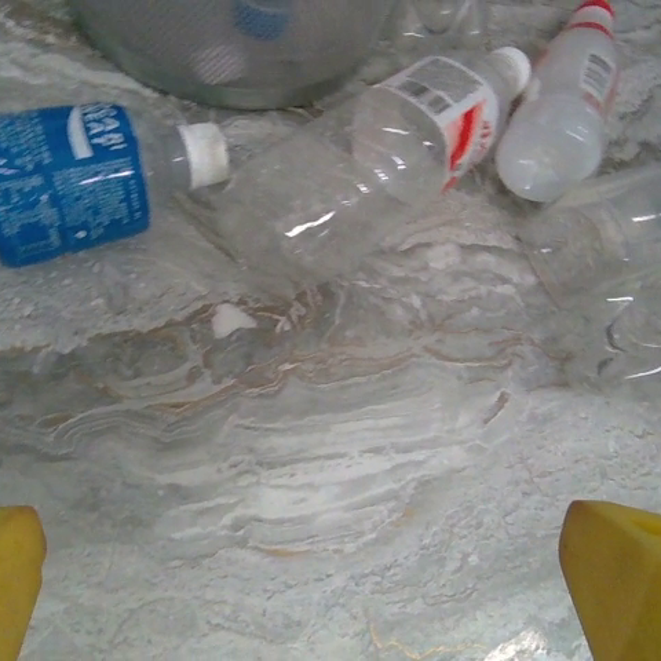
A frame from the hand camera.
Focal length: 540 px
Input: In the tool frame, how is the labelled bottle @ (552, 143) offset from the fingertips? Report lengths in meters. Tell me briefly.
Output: Go 0.141 m right, 0.037 m up and 0.248 m forward.
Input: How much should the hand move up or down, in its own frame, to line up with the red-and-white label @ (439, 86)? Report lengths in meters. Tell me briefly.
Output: Go 0.066 m up.
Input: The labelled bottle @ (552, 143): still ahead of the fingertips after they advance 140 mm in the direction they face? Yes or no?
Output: Yes.
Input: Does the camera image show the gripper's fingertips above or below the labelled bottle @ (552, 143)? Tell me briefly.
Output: The gripper's fingertips appear below the labelled bottle @ (552, 143) in the camera image.
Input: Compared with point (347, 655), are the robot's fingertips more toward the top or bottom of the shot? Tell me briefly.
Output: The robot's fingertips are closer to the top edge than point (347, 655).
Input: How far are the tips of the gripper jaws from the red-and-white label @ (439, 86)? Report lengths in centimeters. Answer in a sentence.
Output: The red-and-white label @ (439, 86) is located 26.1 cm from the end effector's fingertips.
